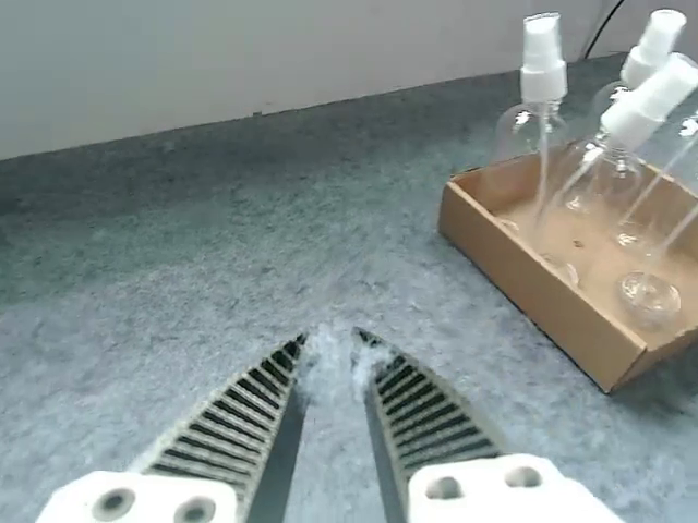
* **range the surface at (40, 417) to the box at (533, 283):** 11.4 inches
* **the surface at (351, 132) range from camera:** 20.8 inches
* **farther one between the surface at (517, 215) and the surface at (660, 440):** the surface at (517, 215)
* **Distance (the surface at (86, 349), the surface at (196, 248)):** 4.1 inches
